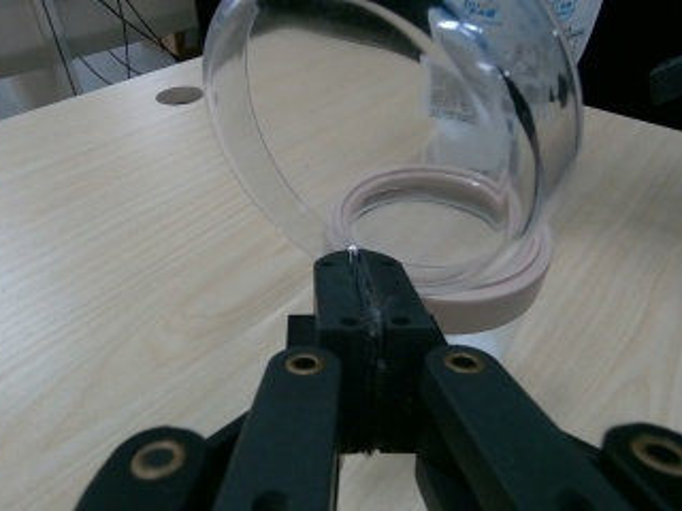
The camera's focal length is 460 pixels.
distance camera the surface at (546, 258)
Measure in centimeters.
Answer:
15.3 centimeters.
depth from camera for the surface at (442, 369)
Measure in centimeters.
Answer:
7.4 centimeters.
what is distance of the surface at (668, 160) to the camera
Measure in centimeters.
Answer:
39.3 centimeters.
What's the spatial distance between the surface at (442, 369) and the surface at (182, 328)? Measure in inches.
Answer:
7.7 inches.
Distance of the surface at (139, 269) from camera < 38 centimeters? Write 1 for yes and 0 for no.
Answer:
1
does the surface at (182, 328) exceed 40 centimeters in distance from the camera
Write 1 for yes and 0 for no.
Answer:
0
